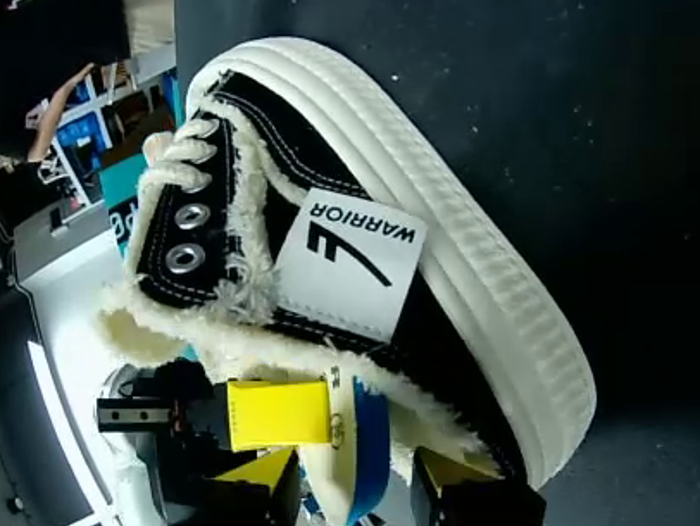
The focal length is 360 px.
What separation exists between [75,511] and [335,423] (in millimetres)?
2987

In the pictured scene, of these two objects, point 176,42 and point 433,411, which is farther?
point 176,42

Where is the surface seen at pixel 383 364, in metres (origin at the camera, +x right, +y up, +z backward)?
(0.008, -0.025, -0.085)

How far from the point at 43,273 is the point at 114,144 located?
48.68 inches

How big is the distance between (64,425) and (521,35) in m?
3.019

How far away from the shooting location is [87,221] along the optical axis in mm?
2379

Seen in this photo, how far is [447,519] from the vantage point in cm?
6.1

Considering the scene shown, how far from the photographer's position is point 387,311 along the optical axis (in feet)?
0.298

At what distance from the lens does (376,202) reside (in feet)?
0.345

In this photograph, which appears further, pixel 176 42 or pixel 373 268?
pixel 176 42

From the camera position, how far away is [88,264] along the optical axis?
235.9 centimetres

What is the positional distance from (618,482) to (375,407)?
0.327 feet

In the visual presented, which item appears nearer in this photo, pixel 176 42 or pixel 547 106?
pixel 547 106

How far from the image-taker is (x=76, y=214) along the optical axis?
7.619ft

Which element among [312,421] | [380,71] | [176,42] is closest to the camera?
[312,421]

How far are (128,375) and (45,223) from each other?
3.105 metres

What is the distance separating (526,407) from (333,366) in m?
0.052

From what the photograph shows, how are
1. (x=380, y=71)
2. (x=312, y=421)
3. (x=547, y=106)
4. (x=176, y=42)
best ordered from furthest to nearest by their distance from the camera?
1. (x=176, y=42)
2. (x=380, y=71)
3. (x=312, y=421)
4. (x=547, y=106)

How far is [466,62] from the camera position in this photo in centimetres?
9.2

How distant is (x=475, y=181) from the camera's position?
0.360 feet

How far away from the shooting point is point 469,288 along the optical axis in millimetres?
93

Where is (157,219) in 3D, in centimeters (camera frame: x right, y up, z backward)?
(-6.2, 1.5, -10.5)

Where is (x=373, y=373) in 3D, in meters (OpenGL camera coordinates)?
(0.006, -0.027, -0.086)
